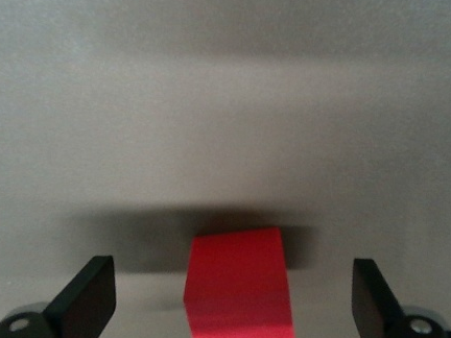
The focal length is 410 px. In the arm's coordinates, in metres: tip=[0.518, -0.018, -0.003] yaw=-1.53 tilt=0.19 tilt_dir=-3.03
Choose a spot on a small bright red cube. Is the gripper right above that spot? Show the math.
Small bright red cube: pixel (238, 310)
Where the gripper would land: (233, 283)
Offset right in the picture: about 0.002 m
Offset up in the picture: about 0.009 m (as if seen from straight overhead; perspective puts the point's pixel below the landing spot)
Picture right, in the arm's axes = (cos(yaw), sin(yaw)) = (cos(-1.53), sin(-1.53)) = (0.041, -0.999)
Picture up, in the arm's axes = (-sin(yaw), cos(yaw)) = (0.999, 0.041)
Move = offset right * picture right + offset up * picture up = 0.002 * (0.041, -0.999) + 0.009 * (0.999, 0.041) = (0.009, -0.002) m
Goal = tip + move = (0.518, -0.018) + (0.009, -0.002) = (0.527, -0.020) m
Distance to move = sqrt(0.009^2 + (-0.002)^2) = 0.009 m
Lined up (within 0.02 m)? 0.009 < 0.02, so yes
